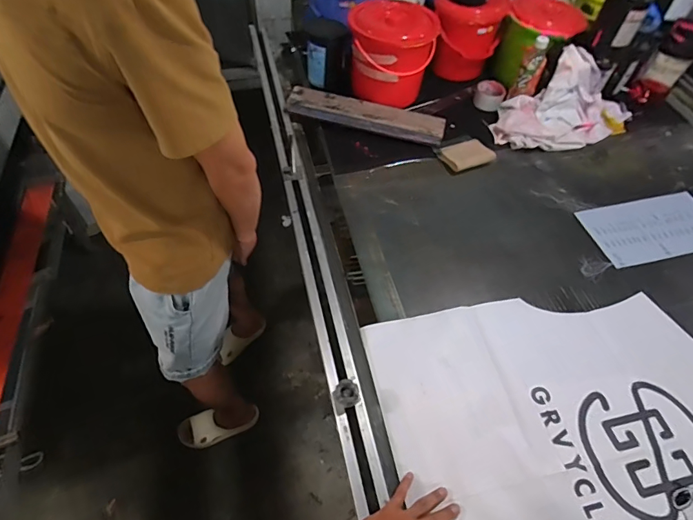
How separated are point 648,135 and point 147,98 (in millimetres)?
1223

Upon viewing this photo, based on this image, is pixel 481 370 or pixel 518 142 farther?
pixel 518 142

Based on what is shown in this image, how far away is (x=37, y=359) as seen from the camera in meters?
1.310

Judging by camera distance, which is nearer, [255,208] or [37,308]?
[255,208]

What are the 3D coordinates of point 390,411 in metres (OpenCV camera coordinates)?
(0.071, 0.243, 0.674)

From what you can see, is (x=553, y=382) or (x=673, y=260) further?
(x=673, y=260)

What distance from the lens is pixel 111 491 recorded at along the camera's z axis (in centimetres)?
121.5

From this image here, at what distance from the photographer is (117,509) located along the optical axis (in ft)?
3.904

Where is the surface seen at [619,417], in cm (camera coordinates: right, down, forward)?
(42.9, 24.7, 66.3)

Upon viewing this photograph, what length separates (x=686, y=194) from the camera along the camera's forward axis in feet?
3.099

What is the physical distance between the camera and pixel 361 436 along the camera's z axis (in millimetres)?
629

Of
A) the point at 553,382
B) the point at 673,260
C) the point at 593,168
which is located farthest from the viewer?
the point at 593,168

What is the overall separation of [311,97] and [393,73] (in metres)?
0.217

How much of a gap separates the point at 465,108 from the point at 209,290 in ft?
2.706

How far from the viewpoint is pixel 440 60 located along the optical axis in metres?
1.185

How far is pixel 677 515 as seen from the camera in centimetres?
59.0

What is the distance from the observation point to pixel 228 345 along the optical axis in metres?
1.432

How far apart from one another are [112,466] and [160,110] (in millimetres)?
1200

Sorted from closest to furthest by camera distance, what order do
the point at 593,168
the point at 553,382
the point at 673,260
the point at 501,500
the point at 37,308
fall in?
the point at 501,500 → the point at 553,382 → the point at 673,260 → the point at 593,168 → the point at 37,308

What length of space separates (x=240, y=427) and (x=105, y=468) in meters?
0.412

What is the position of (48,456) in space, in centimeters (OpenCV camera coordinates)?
(-88.5, 58.4, 125.0)

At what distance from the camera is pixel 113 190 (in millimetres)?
629

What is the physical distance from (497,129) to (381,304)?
23.78 inches
